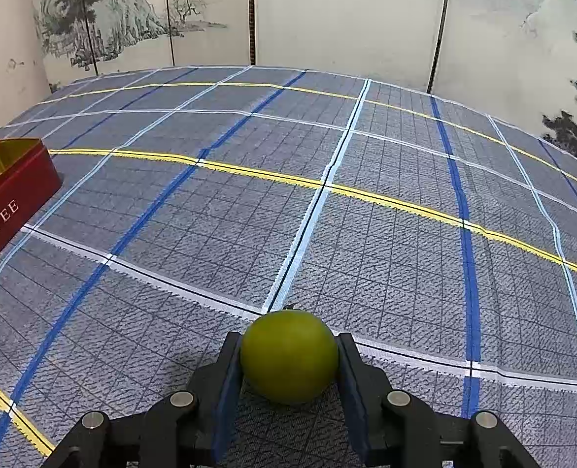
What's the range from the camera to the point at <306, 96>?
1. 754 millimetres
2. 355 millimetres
2

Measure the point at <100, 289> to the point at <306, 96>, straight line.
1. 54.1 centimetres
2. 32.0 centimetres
2

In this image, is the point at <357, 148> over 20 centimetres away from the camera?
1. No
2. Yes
2

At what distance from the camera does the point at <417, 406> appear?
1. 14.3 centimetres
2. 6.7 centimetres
2

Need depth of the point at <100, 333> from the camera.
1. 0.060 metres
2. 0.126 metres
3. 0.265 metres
2

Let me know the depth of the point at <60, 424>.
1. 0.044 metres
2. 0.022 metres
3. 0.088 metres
3

